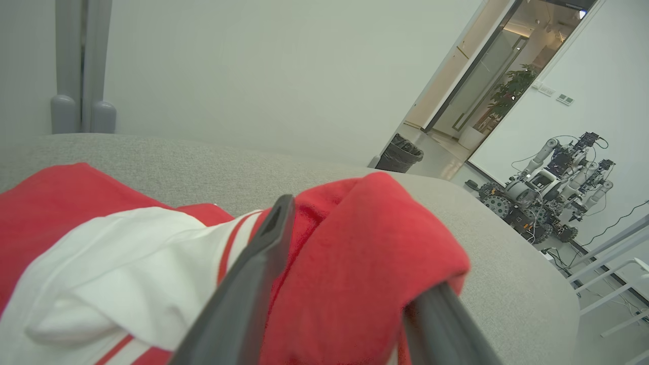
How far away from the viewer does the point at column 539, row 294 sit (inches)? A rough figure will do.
I'd estimate 18 in.
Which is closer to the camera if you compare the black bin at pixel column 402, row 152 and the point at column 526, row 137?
The black bin at pixel column 402, row 152 sits closer.
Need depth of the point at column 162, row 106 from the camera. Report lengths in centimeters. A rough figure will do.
Somewhere near 58 cm.
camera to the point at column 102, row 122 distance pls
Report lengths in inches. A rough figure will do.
Looks like 21 in.
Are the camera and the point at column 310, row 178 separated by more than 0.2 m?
Yes
